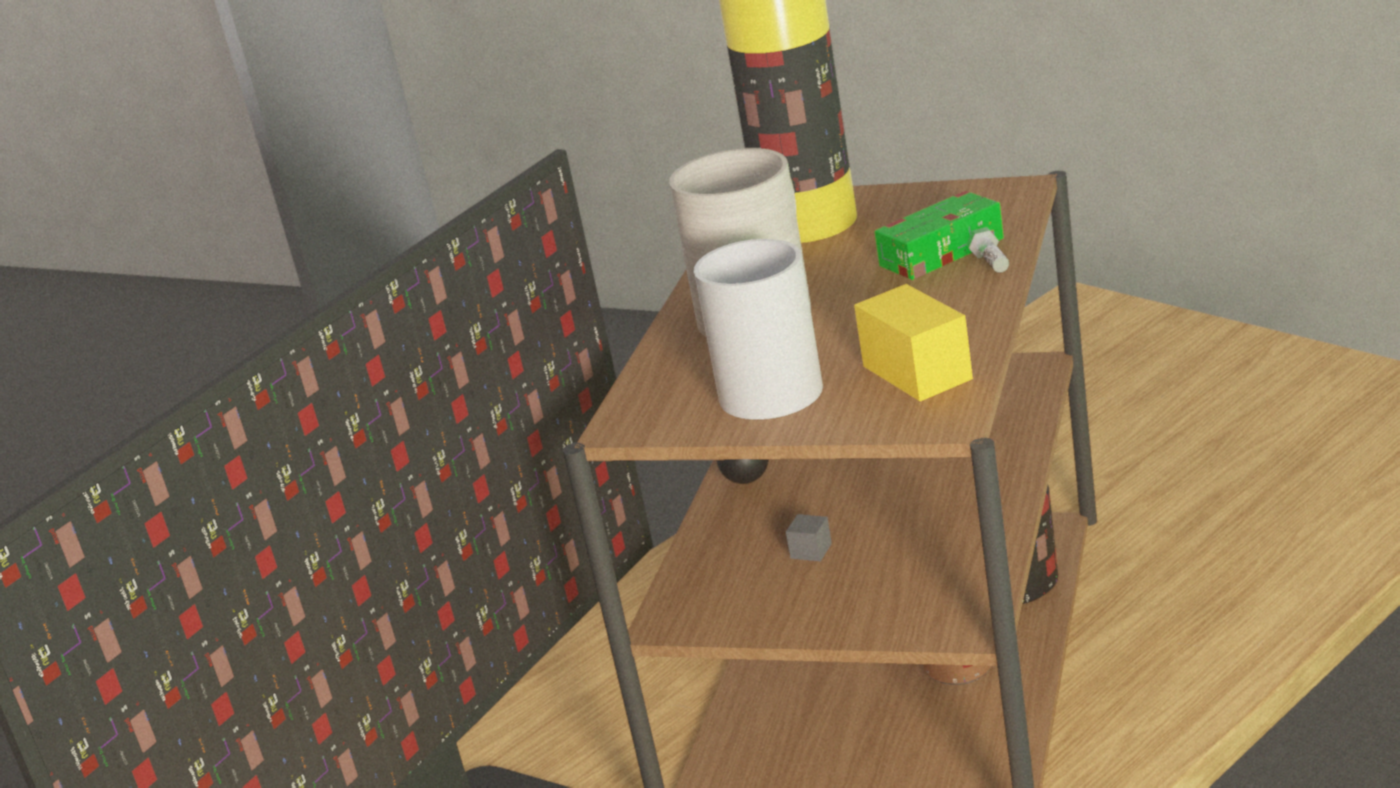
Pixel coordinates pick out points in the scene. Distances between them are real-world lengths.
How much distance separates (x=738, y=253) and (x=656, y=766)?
368 mm

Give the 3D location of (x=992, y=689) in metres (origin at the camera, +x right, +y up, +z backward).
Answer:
(0.217, -0.220, -1.397)

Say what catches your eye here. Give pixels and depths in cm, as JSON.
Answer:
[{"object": "box", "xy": [936, 234], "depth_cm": 131.7}, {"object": "bolt", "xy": [987, 249], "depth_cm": 130.9}]

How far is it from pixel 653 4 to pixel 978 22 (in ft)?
2.161

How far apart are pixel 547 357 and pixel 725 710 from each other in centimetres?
32.1

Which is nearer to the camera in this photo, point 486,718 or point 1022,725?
point 1022,725

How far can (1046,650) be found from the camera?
1426mm

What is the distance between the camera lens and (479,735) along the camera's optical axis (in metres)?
1.472

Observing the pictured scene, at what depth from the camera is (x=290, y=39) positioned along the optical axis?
149.69 inches

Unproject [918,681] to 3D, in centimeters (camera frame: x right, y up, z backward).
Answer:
(16.5, -21.7, -142.0)

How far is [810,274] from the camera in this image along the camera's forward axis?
4.454 ft

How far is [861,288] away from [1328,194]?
2105mm

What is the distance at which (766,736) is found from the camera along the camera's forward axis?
4.574 feet

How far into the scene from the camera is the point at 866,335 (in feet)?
3.931

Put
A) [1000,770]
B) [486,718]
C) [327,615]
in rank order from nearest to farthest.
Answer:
[327,615]
[1000,770]
[486,718]

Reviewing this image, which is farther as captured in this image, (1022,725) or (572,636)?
(572,636)

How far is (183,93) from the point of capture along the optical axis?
4.324 metres

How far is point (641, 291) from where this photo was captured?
398.4cm
